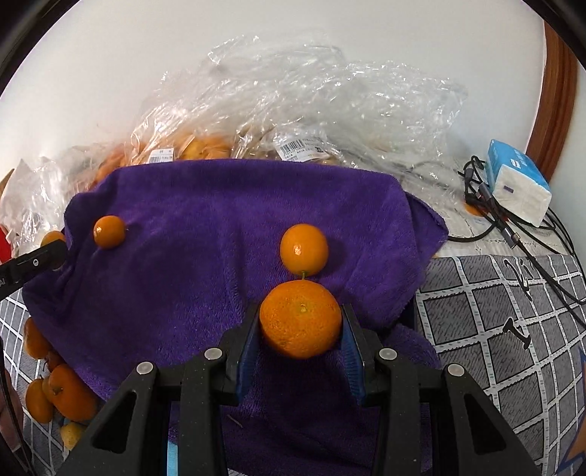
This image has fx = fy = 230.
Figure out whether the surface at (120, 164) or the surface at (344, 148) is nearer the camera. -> surface at (344, 148)
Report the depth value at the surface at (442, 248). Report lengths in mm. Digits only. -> 164
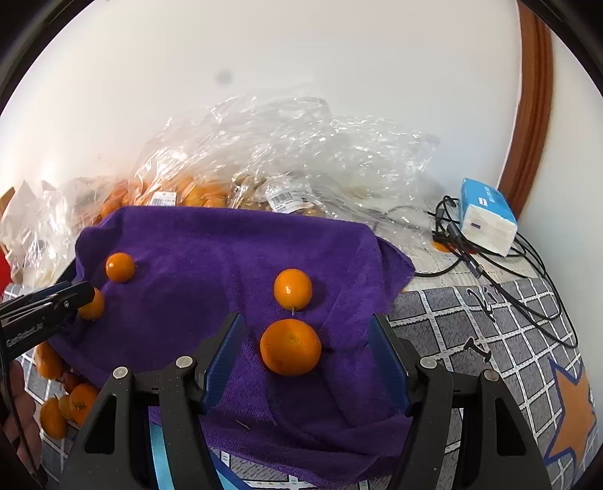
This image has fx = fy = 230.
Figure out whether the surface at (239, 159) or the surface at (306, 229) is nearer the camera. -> surface at (306, 229)
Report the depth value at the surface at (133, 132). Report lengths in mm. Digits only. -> 293
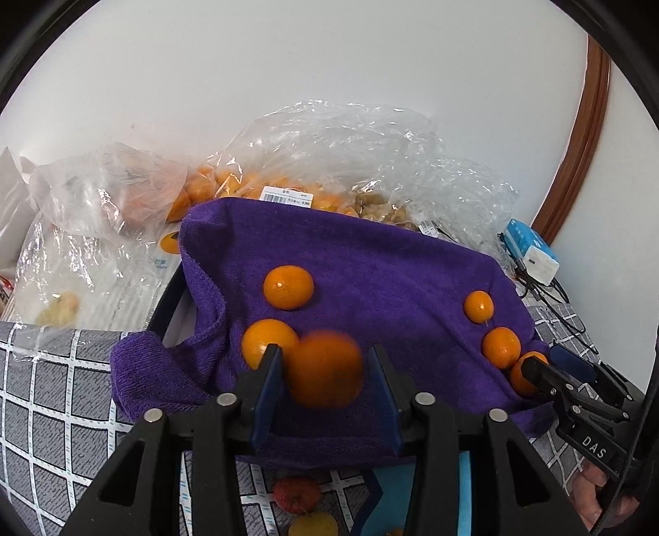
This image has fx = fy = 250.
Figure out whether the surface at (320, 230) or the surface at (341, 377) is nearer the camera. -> surface at (341, 377)
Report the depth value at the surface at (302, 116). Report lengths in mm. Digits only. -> 244
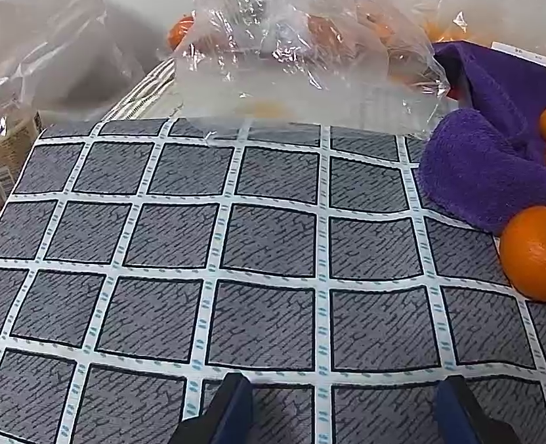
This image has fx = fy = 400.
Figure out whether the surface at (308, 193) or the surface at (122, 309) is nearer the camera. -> surface at (122, 309)
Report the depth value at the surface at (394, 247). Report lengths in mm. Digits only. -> 161
